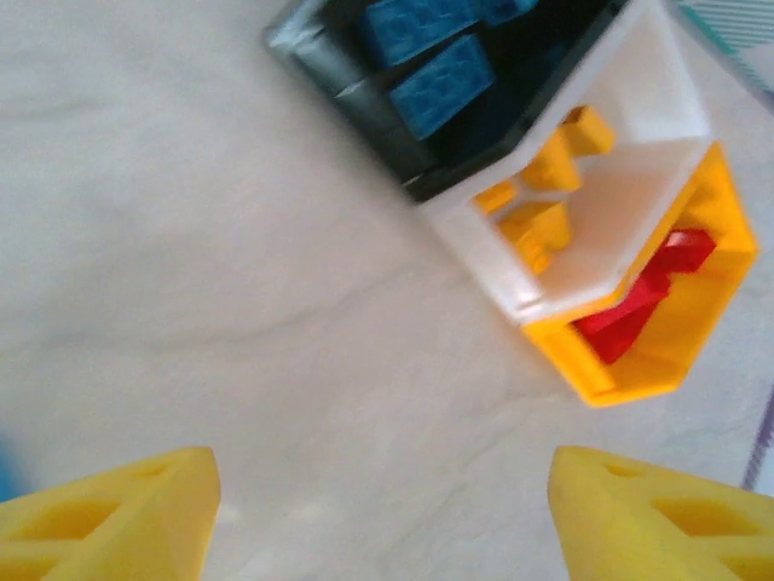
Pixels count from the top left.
Pushing the black bin near column 364, row 108 to the yellow-orange bin near column 605, row 369 moves it, in depth from the camera, farther
Going from the white bin near column 490, row 259 to the yellow-orange bin near column 605, row 369 in camera left/right, up/down and forward/back terms: 10.9cm to the right, 8.2cm down and 7.4cm forward.
direction to move the yellow-orange bin near column 605, row 369 to reach the black bin near column 364, row 108, left or right: left
